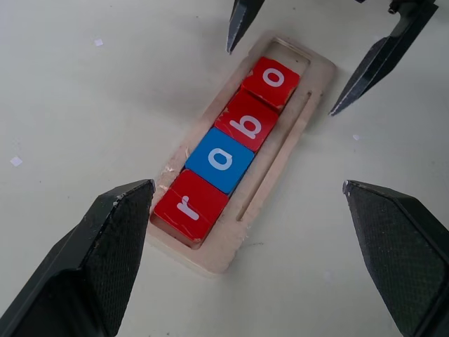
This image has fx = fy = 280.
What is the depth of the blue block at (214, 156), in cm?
16.7
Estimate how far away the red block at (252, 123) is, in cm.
17.4
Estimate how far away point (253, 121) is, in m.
0.173
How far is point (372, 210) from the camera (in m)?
0.084
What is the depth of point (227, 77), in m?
0.188
